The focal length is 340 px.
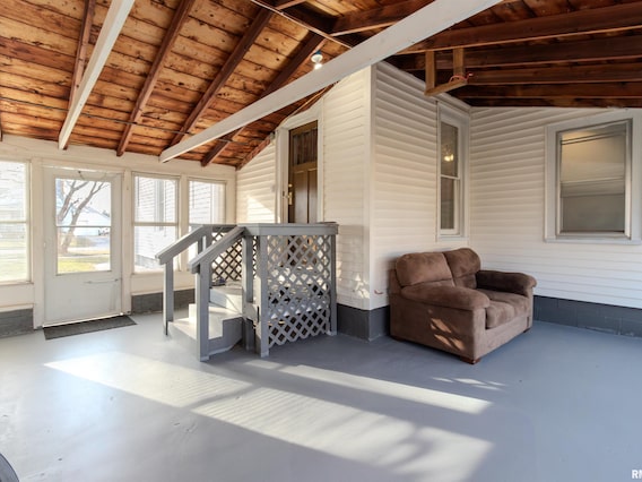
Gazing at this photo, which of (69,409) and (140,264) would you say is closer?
(69,409)

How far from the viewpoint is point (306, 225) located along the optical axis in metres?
4.16

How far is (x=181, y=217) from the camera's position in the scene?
6158 mm

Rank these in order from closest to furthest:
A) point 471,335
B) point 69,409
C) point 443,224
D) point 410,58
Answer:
1. point 69,409
2. point 471,335
3. point 410,58
4. point 443,224

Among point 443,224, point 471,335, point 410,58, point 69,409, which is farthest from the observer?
point 443,224

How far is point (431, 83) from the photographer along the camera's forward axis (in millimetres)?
3803

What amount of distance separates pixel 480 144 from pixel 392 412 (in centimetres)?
464

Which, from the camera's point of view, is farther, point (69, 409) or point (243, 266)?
point (243, 266)

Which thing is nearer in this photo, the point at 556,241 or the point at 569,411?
the point at 569,411

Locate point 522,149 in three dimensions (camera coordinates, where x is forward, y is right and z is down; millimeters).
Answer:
(5212, 3024, -1370)

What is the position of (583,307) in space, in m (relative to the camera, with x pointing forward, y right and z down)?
(4.75, 3.56, 0.90)

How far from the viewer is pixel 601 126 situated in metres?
4.58

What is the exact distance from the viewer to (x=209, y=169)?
21.2 ft

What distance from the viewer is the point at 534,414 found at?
261 cm

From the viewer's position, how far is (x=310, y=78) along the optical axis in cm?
317

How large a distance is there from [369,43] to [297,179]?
3086 mm

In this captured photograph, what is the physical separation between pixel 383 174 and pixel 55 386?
4056 millimetres

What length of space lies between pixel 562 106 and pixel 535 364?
3.56m

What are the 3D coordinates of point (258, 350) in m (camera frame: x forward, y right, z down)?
(3.76, -0.71, 1.23)

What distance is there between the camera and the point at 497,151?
215 inches

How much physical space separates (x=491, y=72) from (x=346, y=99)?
5.61 ft

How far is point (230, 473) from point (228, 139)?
16.5 feet

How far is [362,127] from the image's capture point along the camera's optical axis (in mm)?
4210
